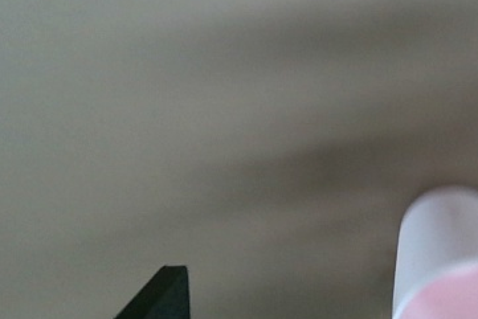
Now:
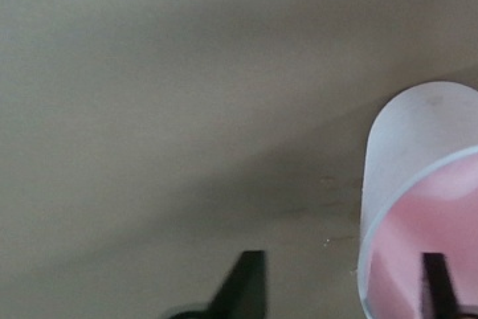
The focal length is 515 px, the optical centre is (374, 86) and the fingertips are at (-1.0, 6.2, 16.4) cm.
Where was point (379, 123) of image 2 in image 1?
[411, 216]
